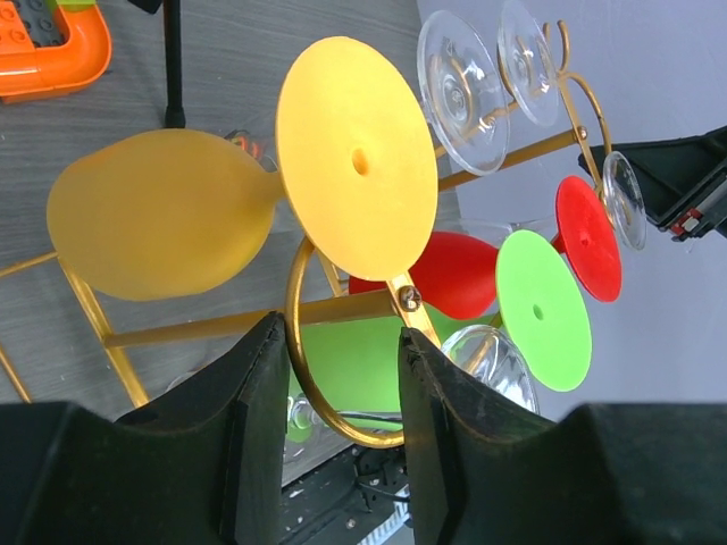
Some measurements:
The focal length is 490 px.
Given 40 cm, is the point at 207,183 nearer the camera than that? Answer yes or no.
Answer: yes
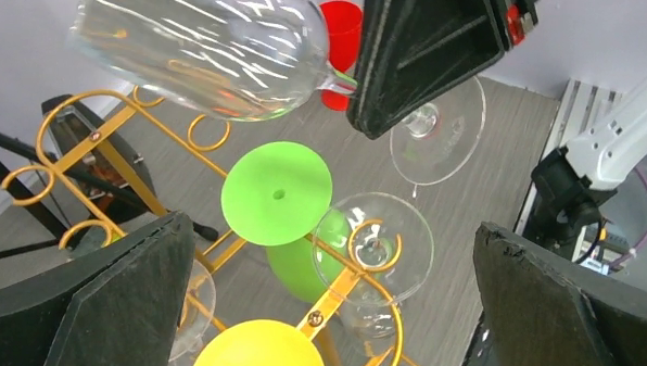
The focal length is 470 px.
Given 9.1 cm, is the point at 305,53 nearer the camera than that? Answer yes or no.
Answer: no
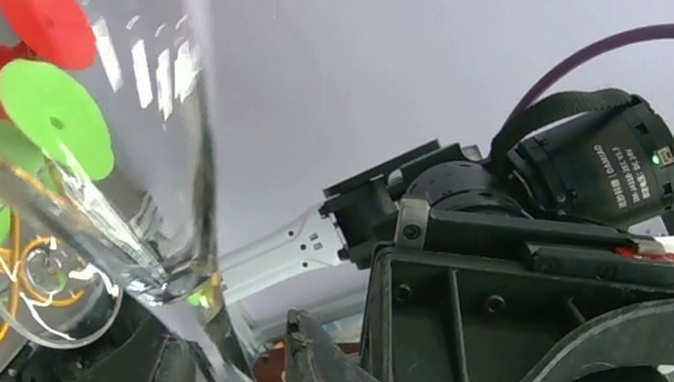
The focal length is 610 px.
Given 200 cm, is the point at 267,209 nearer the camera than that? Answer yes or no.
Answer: yes
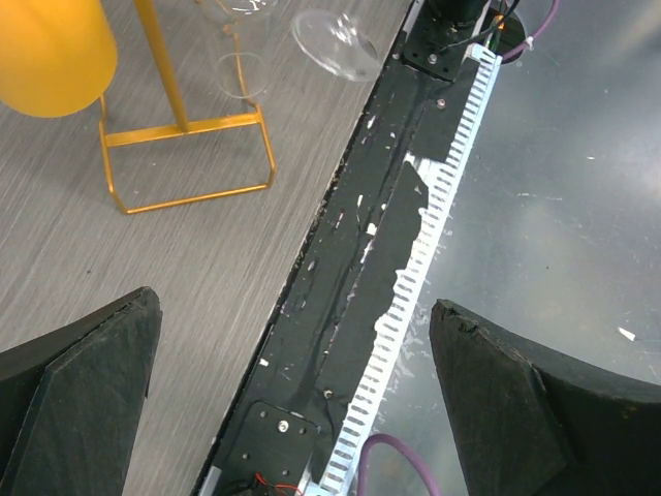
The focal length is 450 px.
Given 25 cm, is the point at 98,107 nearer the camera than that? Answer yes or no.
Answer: no
